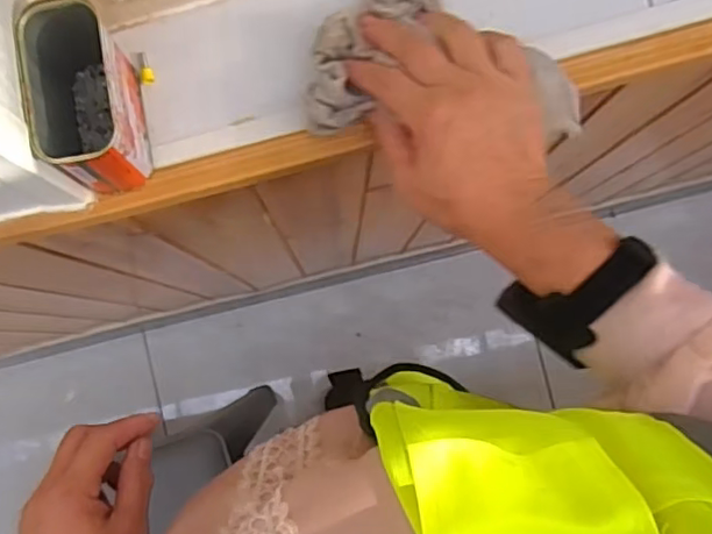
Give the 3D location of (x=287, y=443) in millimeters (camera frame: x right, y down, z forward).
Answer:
(-44, 111, 423)

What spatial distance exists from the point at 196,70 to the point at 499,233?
24.4 cm

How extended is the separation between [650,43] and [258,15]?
0.264m

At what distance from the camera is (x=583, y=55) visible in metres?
0.507

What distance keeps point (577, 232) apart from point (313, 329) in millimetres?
1066

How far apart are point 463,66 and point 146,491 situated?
325mm

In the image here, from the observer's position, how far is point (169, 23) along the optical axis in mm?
490

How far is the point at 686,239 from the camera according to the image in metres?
1.562

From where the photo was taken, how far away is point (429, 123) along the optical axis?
0.420 metres

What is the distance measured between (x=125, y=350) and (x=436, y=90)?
1.170 metres

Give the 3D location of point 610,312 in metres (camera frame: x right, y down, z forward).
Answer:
(0.136, 0.027, 0.397)

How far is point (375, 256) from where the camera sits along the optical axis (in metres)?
1.306

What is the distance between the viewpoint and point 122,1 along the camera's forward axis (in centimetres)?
46.5

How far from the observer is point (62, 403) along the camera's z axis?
141.3 cm

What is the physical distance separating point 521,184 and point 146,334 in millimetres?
1156

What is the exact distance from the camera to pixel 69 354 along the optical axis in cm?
139.6

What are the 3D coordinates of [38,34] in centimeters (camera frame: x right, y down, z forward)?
(-20.0, -14.4, 42.4)

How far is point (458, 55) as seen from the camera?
1.451 feet
